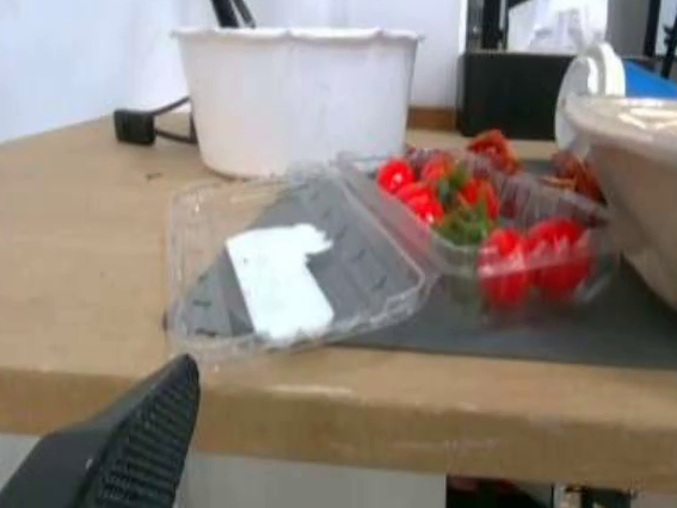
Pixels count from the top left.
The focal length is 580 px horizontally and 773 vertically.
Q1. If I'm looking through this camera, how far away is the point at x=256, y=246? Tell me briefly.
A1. Roughly 33.3cm.

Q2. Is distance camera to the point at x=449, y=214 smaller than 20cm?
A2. no

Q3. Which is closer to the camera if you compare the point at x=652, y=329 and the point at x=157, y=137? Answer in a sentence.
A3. The point at x=652, y=329 sits closer.

